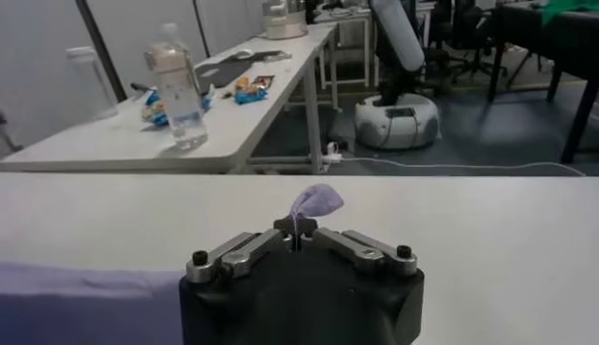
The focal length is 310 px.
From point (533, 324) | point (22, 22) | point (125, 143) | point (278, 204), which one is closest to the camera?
point (533, 324)

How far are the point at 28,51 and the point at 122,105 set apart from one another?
0.898 meters

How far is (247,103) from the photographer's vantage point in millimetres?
868

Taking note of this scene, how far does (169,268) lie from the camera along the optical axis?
360mm

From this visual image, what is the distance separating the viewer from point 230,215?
43.3 cm

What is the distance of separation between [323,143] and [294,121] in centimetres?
63.8

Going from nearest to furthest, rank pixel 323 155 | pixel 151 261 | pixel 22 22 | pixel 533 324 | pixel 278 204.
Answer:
pixel 533 324
pixel 151 261
pixel 278 204
pixel 22 22
pixel 323 155

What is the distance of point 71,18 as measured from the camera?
1.654 m

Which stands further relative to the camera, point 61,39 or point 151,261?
point 61,39

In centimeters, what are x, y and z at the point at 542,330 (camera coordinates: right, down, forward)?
(19.6, 12.6, 25.2)

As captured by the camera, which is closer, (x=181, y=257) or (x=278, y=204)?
(x=181, y=257)

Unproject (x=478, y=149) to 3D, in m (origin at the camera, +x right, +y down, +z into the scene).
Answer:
(1.165, -0.175, 2.043)

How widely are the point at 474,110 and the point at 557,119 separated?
560 mm

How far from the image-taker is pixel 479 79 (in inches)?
127.24

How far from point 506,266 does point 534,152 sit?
206.4cm

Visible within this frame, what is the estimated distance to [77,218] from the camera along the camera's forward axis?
47.0 centimetres

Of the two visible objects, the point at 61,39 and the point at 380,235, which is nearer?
the point at 380,235

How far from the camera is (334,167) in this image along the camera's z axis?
2.016 metres

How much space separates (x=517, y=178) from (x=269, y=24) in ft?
6.195

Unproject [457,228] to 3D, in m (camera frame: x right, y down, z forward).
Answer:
(0.180, 0.061, 0.360)

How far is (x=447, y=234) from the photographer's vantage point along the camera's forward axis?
353 millimetres

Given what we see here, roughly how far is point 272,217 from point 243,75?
0.909 m

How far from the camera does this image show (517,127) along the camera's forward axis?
2.249m
